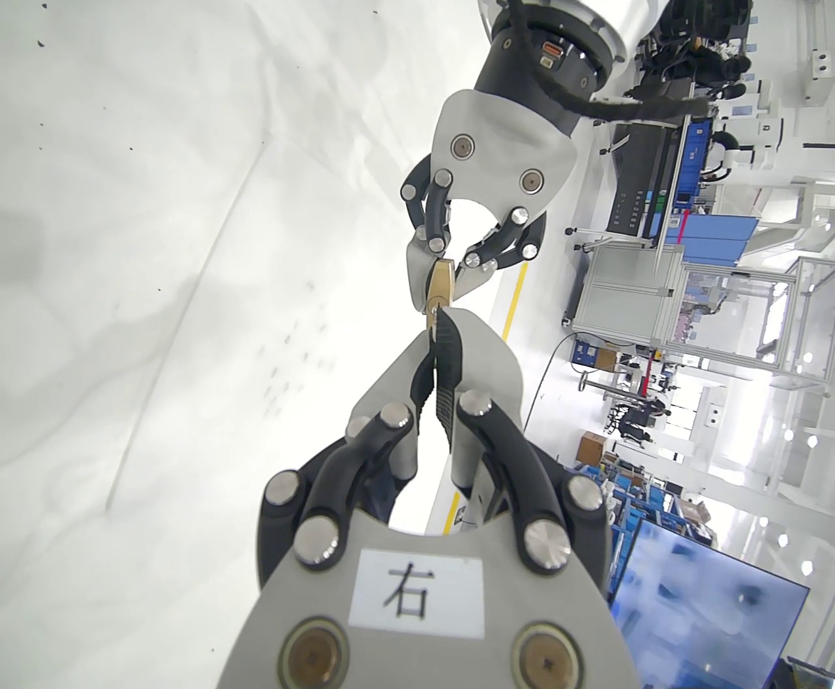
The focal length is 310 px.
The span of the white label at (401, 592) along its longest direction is 2.3 cm.
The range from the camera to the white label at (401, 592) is 5.2 cm.
